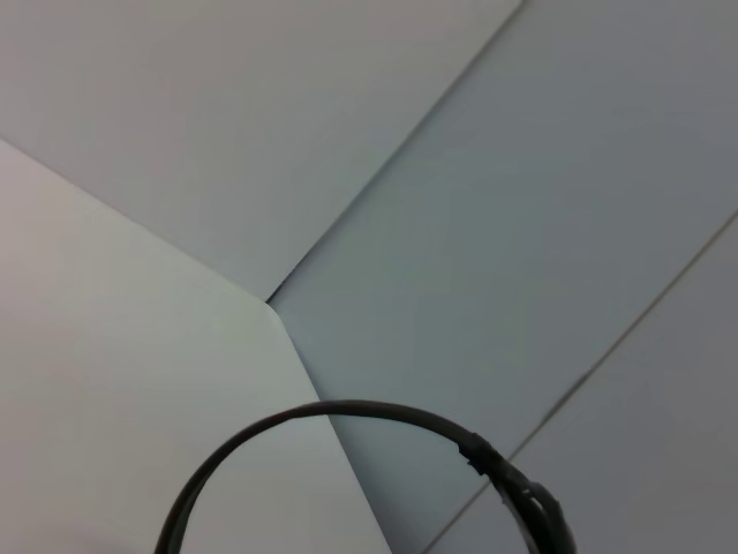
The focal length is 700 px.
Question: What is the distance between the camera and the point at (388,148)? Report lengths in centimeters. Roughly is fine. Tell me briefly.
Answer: The point at (388,148) is at a depth of 80 centimetres.

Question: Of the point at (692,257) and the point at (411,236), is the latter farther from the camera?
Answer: Yes.

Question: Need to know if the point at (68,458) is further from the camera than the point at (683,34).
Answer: No.

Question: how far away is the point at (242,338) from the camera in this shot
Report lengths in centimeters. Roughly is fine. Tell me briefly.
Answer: In camera coordinates, the point at (242,338) has a depth of 68 centimetres.

